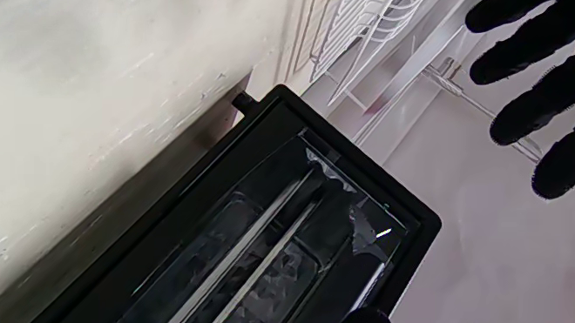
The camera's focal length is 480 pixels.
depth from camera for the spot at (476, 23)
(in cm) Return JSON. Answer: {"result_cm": 27.1}
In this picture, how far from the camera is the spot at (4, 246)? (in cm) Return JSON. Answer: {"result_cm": 23.7}
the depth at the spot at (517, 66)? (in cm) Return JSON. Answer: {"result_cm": 25.7}
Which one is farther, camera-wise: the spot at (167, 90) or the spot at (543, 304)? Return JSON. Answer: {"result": "spot at (543, 304)"}
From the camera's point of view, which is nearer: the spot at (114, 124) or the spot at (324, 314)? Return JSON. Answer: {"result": "spot at (114, 124)"}
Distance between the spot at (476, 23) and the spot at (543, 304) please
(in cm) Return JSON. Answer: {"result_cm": 55.6}
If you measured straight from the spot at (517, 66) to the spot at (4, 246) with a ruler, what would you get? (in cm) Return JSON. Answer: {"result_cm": 27.6}
